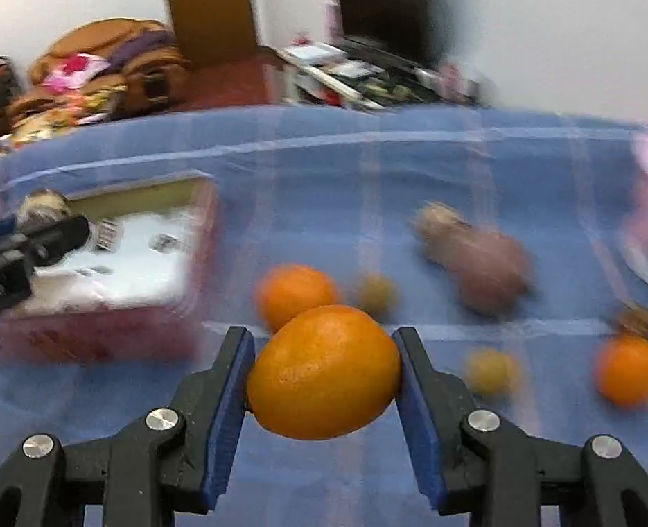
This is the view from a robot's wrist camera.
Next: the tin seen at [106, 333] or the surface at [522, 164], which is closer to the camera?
tin seen at [106, 333]
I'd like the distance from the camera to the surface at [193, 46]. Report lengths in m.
3.724
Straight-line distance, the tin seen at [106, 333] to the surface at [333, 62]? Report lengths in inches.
76.4
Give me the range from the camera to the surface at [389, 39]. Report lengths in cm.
156.3
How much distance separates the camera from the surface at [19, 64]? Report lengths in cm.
302.6
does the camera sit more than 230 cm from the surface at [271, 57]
yep
